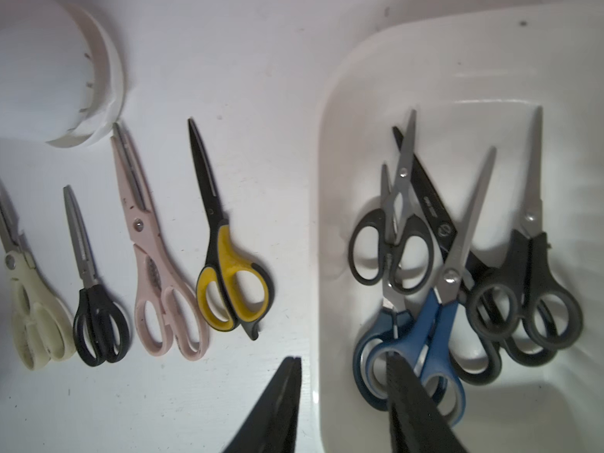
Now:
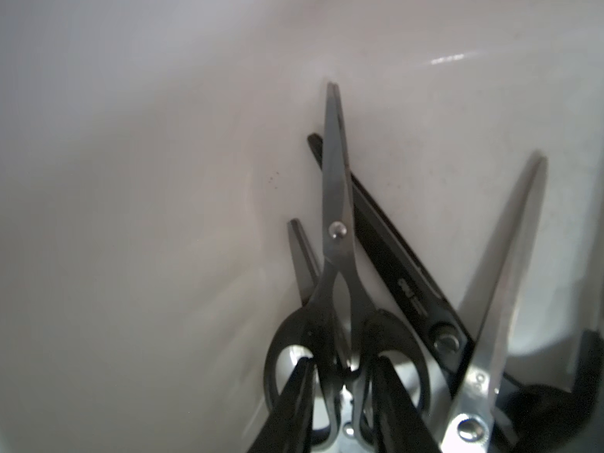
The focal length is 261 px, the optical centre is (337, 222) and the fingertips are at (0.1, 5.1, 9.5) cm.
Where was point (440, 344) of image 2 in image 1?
[441, 230]
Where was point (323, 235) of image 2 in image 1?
[396, 173]
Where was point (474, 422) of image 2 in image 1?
[453, 271]
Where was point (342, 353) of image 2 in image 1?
[395, 229]
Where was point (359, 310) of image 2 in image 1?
[407, 209]
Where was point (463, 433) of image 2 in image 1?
[450, 275]
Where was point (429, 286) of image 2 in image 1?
[438, 202]
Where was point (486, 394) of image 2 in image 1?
[461, 257]
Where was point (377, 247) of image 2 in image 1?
[417, 182]
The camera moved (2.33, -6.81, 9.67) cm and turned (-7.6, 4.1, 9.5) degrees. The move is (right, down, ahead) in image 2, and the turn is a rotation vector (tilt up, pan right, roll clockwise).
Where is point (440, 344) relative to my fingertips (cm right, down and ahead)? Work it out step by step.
Same point in image 1: (441, 230)
Lens distortion: small
With the camera's turn undone = (441, 230) rotated by (7.6, -4.1, -9.5) degrees = (418, 180)
Shift in y = 180 - 344 = -164 px
Pixels from centre = 180 - 222 = -42 px
Depth = (focal length * move down - pixels from centre * move ahead) / shift = (261 * (-6.81) - (-42) * 9.67) / (-164) = (-1777.41 - (-406.14)) / (-164) = -1371.27 / (-164) = 8.4 cm
Right of the camera ~ 3.3 cm
Down from the camera ~ 3.7 cm
From the fingertips = (right, down, depth) - fingertips = (3.3, 3.7, 8.4) - (0.1, 5.1, 9.5) = (3.2, -1.4, -1.1) cm
Is that point where the fingertips would close? maybe
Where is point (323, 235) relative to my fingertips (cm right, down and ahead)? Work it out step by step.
Same point in image 1: (396, 173)
Lens distortion: small, but non-square pixels can throw off triangulation
Depth by eye ~ 8.6 cm
Right of the camera = (x - centre x) * depth / focal length = (323 - 337) * 8.6 / 261 = -0.5 cm
Down from the camera = (y - centre y) * depth / focal length = (235 - 222) * 8.6 / 261 = 0.4 cm
From the fingertips = (right, down, depth) - fingertips = (-0.5, 0.4, 8.6) - (0.1, 5.1, 9.5) = (-0.6, -4.7, -0.9) cm
Is that point where the fingertips would close? no
